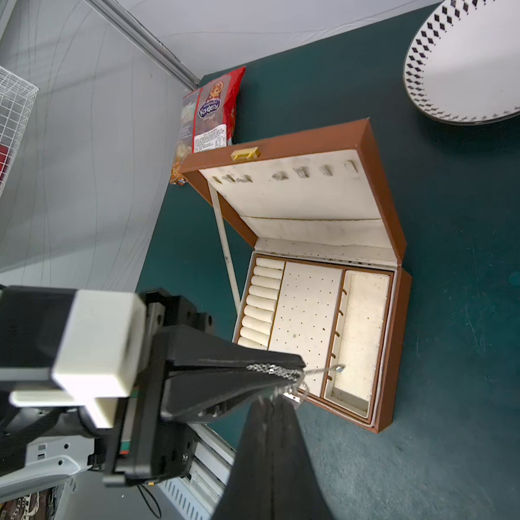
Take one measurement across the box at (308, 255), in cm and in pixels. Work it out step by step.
Actual size: about 29.4 cm
Edge pixels: (273, 137), (359, 425)
Size in pixels = sqrt((359 - 273)^2 + (425 - 137)^2) = 301 px
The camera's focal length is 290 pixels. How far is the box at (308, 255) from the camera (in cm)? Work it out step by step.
Distance from the camera = focal length * actual size / size in pixels = 290 * 29.4 / 301 = 28.3 cm
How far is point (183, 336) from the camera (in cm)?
16.7
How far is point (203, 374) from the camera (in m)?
0.16
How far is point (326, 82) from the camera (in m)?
0.56
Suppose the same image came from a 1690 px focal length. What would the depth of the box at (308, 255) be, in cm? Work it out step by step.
Distance from the camera = focal length * actual size / size in pixels = 1690 * 29.4 / 301 = 165.1 cm
